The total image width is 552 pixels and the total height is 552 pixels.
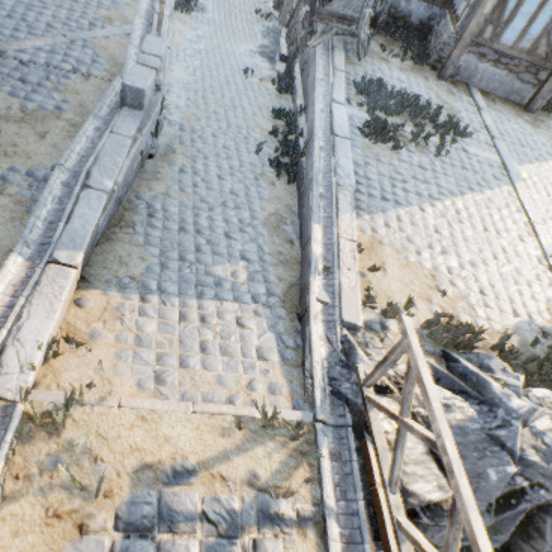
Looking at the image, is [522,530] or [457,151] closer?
[522,530]

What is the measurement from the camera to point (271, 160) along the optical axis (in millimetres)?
10141

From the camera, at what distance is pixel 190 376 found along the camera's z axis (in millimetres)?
5198

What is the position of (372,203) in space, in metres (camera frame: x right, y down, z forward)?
(1.63, -1.25, 8.54)

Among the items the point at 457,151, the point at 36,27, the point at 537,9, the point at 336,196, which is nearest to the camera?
the point at 336,196

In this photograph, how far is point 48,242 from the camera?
5.63 m

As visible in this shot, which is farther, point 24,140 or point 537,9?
point 537,9

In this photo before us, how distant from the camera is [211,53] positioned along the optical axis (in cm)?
1627

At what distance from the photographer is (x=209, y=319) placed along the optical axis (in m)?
6.01

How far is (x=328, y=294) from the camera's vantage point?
21.8 feet

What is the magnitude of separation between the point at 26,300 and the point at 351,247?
449 cm

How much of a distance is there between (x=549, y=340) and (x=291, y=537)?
208 inches

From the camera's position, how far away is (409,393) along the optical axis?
4.62 metres

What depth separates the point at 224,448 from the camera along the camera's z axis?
15.2 ft

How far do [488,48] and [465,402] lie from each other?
11293 millimetres

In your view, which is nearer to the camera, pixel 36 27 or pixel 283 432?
pixel 283 432

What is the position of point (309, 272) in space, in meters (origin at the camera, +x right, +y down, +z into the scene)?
(0.43, -0.04, 6.83)

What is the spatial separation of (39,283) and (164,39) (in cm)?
604

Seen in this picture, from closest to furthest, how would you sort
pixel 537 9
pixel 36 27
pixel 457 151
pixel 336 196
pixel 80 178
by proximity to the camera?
pixel 80 178 → pixel 336 196 → pixel 36 27 → pixel 457 151 → pixel 537 9

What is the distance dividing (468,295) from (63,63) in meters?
7.98

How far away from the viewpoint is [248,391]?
529cm

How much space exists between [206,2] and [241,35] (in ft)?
11.0

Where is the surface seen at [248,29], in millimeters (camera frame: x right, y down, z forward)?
(-1242, -10469, 20579)
